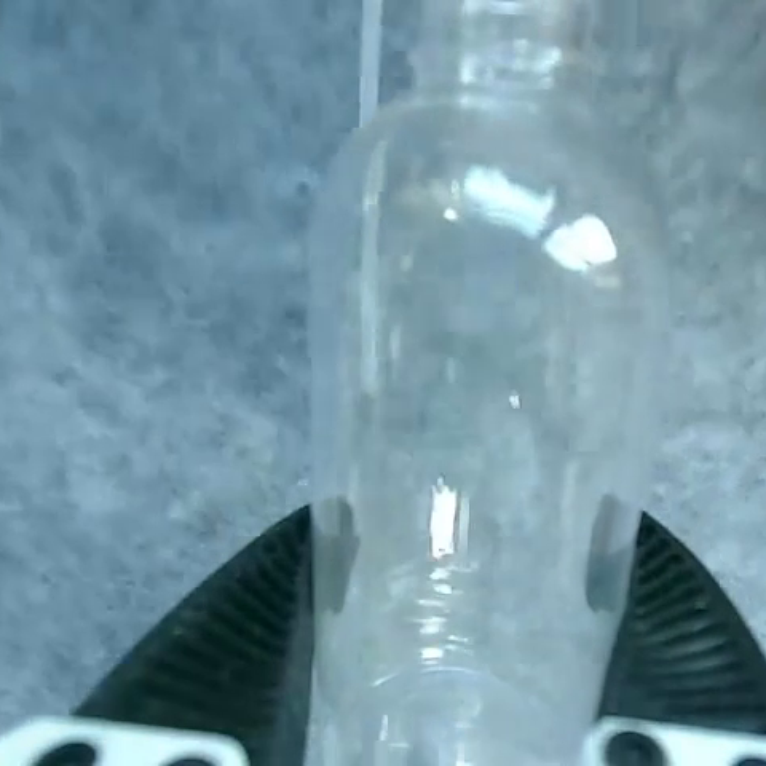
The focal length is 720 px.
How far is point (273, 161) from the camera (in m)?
0.13
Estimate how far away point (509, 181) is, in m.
0.14
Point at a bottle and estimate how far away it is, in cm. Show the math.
Position in the image: (485, 248)
Edge pixels: (313, 383), (658, 383)
Apparent size = 658 - 313 = 345 px
True size ~ 7.1 cm
Distance = focal length * true size / apparent size = 720 * 7.1 / 345 = 14.8 cm
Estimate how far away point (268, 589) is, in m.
0.11
